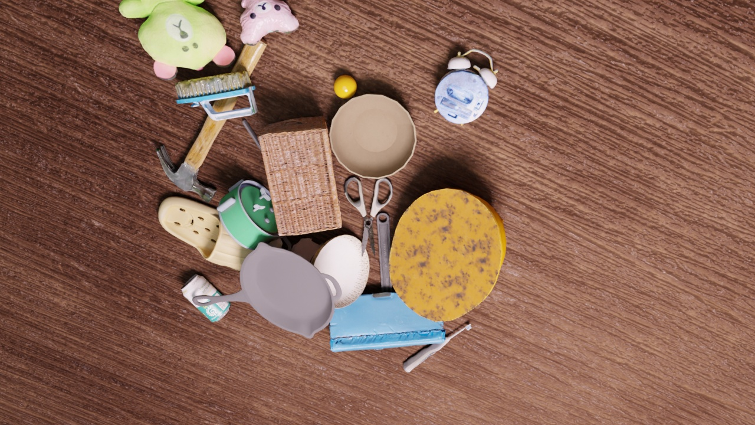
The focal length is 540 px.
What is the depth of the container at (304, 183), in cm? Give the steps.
Edge pixels: (290, 119), (309, 233)
True size across the line of sight ≈ 20.7 cm
Apparent size = sqrt((309 - 290)^2 + (233 - 119)^2) = 116 px
Distance from the camera = focal length * true size / apparent size = 540 * 20.7 / 116 = 96.4 cm
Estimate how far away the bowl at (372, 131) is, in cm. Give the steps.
Edge pixels: (329, 136), (416, 136)
True size across the line of sight ≈ 15.4 cm
Apparent size = 416 - 329 = 87 px
Distance from the camera = focal length * true size / apparent size = 540 * 15.4 / 87 = 95.6 cm
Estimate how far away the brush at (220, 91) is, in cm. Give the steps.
Edge pixels: (176, 101), (255, 88)
True size across the line of sight ≈ 13.9 cm
Apparent size = sqrt((255 - 176)^2 + (101 - 88)^2) = 80 px
Distance from the camera = focal length * true size / apparent size = 540 * 13.9 / 80 = 93.8 cm
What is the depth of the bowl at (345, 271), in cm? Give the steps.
Edge pixels: (330, 239), (359, 296)
True size across the line of sight ≈ 12.6 cm
Apparent size = sqrt((359 - 330)^2 + (296 - 239)^2) = 64 px
Distance from the camera = focal length * true size / apparent size = 540 * 12.6 / 64 = 106.3 cm
